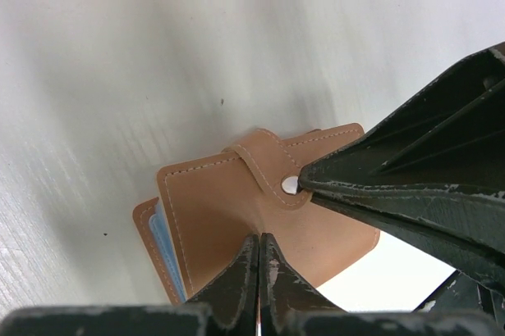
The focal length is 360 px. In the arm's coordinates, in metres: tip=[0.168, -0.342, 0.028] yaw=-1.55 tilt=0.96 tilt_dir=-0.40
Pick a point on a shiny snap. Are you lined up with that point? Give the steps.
Shiny snap: pixel (288, 185)
Going straight down, the gripper lands at: (236, 235)
Offset right in the picture: about 0.012 m
Offset up in the picture: about 0.023 m
Picture right, in the arm's axes = (cos(yaw), sin(yaw)) = (cos(-1.55), sin(-1.55)) = (0.021, -1.000)
Picture up, in the arm's axes = (-sin(yaw), cos(yaw)) = (1.000, 0.021)
Move = offset right * picture right + offset up * picture up = 0.012 * (0.021, -1.000) + 0.023 * (1.000, 0.021) = (0.023, -0.012) m
Target = tip + move = (0.168, -0.342) + (0.023, -0.012) = (0.191, -0.354) m
Length of the move = sqrt(0.023^2 + (-0.012)^2) = 0.026 m
Lined up (within 0.02 m)? 0.026 >= 0.02, so no
